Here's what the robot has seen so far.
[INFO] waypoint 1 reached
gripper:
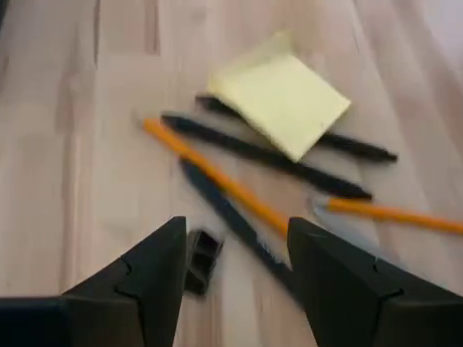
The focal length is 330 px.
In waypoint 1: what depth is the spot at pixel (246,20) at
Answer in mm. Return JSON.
{"value_mm": 299}
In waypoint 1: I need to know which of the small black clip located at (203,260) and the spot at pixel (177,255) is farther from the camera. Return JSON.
{"value": "small black clip located at (203,260)"}
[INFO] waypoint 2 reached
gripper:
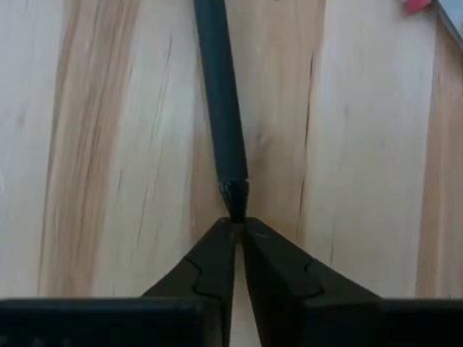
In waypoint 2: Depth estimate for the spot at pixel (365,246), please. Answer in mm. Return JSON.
{"value_mm": 117}
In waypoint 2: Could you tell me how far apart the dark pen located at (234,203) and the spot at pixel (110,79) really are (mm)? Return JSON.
{"value_mm": 55}
